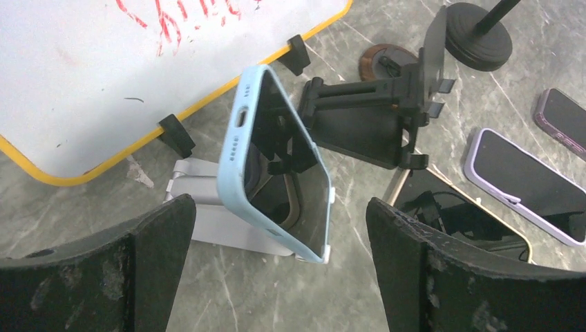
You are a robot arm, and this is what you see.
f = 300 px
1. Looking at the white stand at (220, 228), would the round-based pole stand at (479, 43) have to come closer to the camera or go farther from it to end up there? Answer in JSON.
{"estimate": "closer"}
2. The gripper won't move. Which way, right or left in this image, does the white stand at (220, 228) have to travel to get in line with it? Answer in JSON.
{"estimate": "right"}
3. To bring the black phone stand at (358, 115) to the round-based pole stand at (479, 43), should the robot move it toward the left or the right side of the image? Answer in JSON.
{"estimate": "right"}
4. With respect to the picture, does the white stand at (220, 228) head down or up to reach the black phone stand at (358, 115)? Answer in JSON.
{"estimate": "up"}
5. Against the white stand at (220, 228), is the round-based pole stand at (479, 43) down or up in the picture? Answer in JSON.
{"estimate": "up"}
